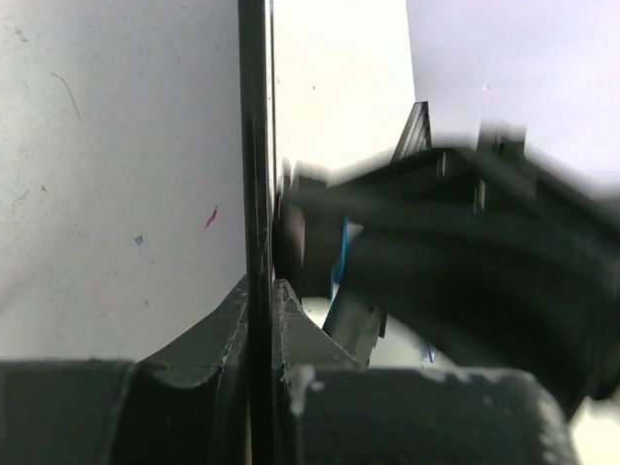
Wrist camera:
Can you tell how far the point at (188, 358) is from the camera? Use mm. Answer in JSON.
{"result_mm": 77}
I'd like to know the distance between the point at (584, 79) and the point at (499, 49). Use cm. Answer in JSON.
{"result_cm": 13.0}
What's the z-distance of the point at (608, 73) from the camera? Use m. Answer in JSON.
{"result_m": 0.635}
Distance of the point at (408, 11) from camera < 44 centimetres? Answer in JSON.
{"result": false}
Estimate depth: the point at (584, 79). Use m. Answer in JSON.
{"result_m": 0.652}
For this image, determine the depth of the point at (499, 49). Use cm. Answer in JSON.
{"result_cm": 65.7}
